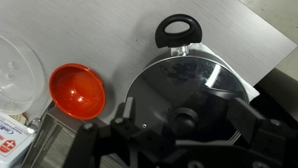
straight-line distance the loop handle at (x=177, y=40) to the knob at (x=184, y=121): 5.7 inches.
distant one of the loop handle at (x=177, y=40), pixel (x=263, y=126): The loop handle at (x=177, y=40).
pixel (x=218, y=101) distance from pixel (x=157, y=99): 4.5 inches.
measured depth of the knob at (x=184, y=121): 12.0 inches.
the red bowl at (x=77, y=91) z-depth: 20.0 inches.
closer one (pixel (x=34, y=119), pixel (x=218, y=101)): Pixel (x=218, y=101).
